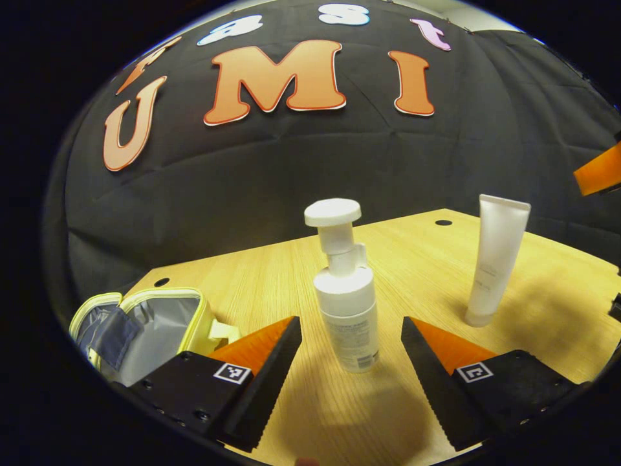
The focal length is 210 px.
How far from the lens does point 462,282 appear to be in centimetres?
26.6

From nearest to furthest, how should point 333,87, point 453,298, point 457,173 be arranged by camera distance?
point 453,298 → point 333,87 → point 457,173

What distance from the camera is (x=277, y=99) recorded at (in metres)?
0.443

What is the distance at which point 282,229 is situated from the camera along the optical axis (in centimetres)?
61.8

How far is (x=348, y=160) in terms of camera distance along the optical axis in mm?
556

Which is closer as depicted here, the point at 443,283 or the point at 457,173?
the point at 443,283

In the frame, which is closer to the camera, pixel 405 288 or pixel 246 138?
pixel 405 288

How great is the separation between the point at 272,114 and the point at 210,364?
0.581 m

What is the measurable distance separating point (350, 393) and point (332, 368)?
4.5 centimetres

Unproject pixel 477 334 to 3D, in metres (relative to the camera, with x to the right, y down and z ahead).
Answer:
(0.189, 0.139, 0.155)

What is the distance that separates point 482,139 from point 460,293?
836 mm

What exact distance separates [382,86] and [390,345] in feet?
2.391

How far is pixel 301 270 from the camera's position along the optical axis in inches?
17.71

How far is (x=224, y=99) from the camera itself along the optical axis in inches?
16.22

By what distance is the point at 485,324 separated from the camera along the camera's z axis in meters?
0.160

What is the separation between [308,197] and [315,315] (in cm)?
38.9

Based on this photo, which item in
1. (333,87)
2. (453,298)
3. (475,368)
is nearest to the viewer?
(475,368)

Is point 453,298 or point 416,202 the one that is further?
point 416,202

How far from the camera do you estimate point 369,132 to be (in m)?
0.525

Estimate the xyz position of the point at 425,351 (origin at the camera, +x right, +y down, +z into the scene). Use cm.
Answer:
(5.9, 7.4, 8.3)

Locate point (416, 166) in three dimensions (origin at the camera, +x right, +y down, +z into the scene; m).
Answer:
(0.345, -0.259, 0.596)

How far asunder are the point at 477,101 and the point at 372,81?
1.749ft

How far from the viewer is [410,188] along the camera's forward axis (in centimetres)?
62.8
